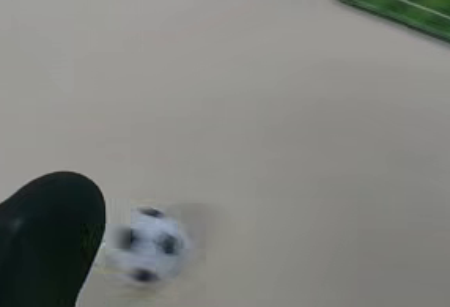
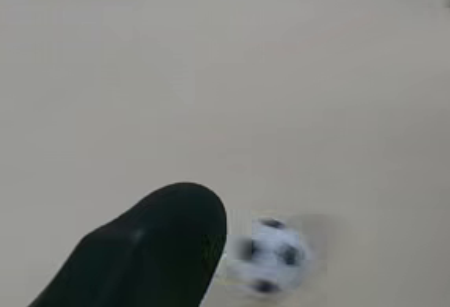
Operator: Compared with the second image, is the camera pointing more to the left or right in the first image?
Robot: right
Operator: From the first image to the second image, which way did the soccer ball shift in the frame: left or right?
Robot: right
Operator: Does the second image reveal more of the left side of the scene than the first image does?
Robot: yes
